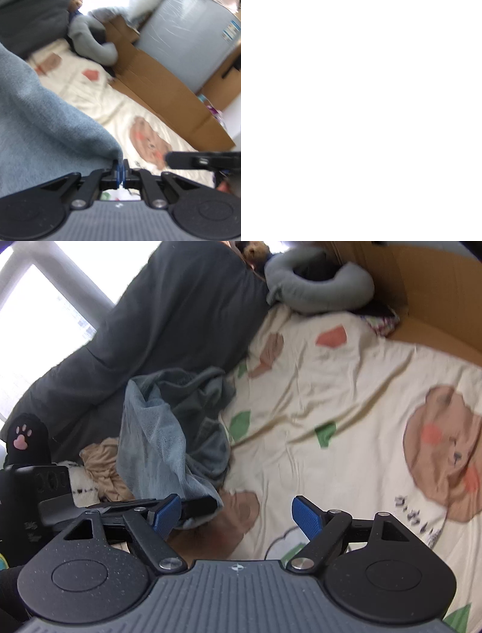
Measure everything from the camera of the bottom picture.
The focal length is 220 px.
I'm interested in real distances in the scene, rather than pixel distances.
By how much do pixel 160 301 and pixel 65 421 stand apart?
1.573 feet

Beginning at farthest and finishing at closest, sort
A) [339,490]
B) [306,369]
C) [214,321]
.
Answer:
[214,321]
[306,369]
[339,490]

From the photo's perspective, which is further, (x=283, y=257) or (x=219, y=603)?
(x=283, y=257)

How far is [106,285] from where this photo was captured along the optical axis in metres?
0.498

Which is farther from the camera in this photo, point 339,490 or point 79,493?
point 79,493

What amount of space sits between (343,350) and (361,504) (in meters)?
0.310

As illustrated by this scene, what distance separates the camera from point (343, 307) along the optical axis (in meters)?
0.404

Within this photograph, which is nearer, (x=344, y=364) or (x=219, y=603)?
(x=219, y=603)

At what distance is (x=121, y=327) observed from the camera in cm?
49.5

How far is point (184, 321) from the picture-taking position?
20.41 inches

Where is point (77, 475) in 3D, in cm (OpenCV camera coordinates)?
(-44.3, 8.4, 49.7)

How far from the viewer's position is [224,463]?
0.432 meters

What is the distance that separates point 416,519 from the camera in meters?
0.198

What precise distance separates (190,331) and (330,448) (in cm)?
46.0

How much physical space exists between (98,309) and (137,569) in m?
0.815

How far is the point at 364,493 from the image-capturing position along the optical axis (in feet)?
0.872

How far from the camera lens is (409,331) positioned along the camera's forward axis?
1.217 ft

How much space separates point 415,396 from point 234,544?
1.268ft

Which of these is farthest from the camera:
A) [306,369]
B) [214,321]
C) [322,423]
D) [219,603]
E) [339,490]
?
[214,321]

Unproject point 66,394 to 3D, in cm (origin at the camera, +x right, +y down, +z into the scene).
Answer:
(-53.4, -15.7, 53.1)

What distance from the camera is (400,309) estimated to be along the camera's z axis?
0.406m

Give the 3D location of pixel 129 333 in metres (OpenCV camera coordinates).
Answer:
(-0.299, -0.305, 0.505)

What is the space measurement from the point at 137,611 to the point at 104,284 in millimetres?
845
